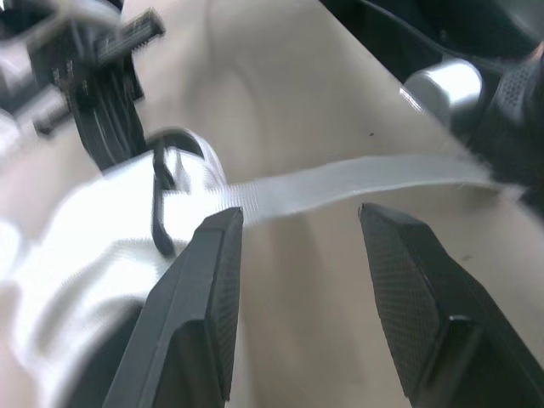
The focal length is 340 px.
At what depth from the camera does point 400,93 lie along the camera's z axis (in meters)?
0.179

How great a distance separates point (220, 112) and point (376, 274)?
0.176m

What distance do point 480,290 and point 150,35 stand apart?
0.207m

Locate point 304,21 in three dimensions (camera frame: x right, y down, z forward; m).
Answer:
(0.023, -0.135, 0.252)

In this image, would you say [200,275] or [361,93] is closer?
[200,275]

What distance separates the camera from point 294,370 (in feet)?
0.414

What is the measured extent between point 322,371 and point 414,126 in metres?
0.119

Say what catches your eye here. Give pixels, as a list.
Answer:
- strap (357, 178)

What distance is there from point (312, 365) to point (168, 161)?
10.7cm

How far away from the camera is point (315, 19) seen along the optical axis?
0.248m

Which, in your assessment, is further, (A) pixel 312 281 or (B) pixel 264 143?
(B) pixel 264 143

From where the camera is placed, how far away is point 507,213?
125 mm

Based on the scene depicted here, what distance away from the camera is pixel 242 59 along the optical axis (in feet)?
0.855

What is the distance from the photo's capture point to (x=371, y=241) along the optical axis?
104 mm

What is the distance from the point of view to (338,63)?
21.1 cm

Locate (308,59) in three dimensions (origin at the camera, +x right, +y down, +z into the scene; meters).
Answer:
(0.024, -0.096, 0.226)

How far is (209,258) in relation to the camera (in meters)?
0.069

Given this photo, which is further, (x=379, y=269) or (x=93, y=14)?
(x=93, y=14)
